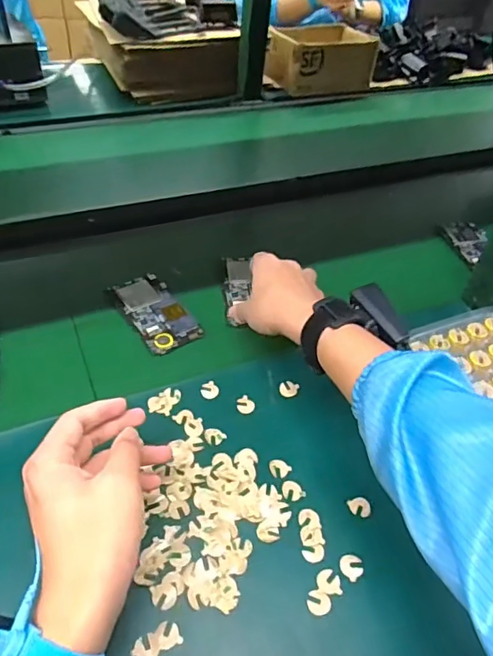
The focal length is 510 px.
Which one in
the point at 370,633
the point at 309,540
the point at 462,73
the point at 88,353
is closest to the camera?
the point at 370,633

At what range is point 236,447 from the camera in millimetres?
471

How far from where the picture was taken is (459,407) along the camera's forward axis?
0.339 metres

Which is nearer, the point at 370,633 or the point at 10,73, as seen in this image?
the point at 370,633

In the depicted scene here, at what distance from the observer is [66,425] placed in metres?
0.356

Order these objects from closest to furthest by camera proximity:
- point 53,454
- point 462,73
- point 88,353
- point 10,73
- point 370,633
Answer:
point 53,454
point 370,633
point 88,353
point 10,73
point 462,73

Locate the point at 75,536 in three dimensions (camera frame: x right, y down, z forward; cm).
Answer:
(-10.4, 12.6, 30.8)

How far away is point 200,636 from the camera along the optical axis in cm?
36.4

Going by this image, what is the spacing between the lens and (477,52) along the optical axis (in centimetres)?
129.9

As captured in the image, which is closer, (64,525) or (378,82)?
(64,525)

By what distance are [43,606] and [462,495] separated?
253 millimetres

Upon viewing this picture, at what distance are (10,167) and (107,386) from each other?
743mm

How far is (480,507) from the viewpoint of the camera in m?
0.291

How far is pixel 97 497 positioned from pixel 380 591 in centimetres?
23.4

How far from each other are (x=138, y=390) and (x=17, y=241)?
23.33 inches

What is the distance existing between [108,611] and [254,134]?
1021 millimetres

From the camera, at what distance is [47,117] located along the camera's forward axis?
998 mm

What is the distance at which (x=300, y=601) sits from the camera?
0.385 m

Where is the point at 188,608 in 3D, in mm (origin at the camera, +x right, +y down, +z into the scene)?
(-42, 207, 375)

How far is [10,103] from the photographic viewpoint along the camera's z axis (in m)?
0.952

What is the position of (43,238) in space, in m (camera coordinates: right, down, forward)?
(-0.392, -0.174, 0.986)

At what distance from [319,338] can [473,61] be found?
1223 millimetres

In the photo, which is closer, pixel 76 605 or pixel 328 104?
pixel 76 605
